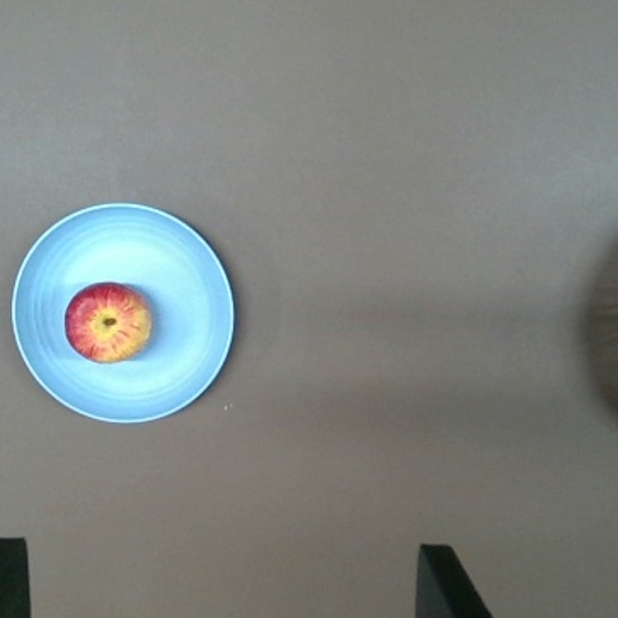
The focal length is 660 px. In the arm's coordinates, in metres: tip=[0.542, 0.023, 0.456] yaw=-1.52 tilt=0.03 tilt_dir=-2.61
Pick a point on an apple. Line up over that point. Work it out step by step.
Apple: at (109, 322)
Spot straight below the gripper: (247, 340)
Error right in the image ≈ -0.114 m
Error up in the image ≈ 0.027 m
Image right, in the arm's axes = (cos(yaw), sin(yaw)) = (cos(-1.52), sin(-1.52)) = (0.051, -0.999)
Image up, in the arm's axes = (-sin(yaw), cos(yaw)) = (0.999, 0.051)
Move = error right × image right + error up × image up = -0.114 × (0.051, -0.999) + 0.027 × (0.999, 0.051) = (0.021, 0.115) m
New position = tip + move = (0.542, 0.023) + (0.021, 0.115) = (0.563, 0.138) m
Length of the move = √(0.021² + 0.115²) = 0.117 m
Already lined up (within 0.02 m)? 0.117 ≥ 0.02, so no
